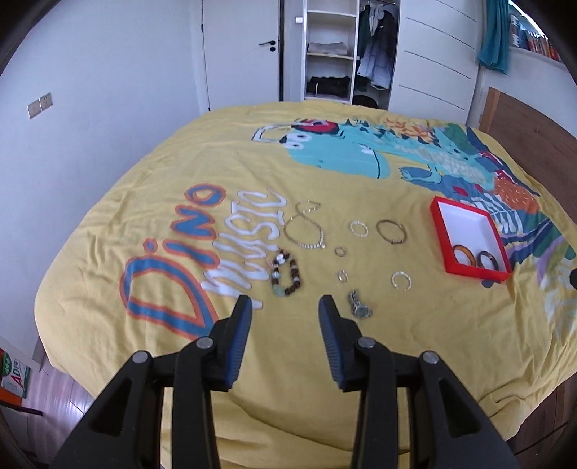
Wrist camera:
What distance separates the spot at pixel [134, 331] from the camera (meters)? about 0.267 meters
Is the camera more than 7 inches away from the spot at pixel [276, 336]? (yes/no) yes
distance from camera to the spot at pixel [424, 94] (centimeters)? about 113.6 centimeters
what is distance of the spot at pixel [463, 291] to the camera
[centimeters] about 32.0 centimeters
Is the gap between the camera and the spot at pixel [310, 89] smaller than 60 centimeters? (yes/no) no
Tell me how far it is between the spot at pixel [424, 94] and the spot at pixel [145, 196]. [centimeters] about 185.0 centimeters
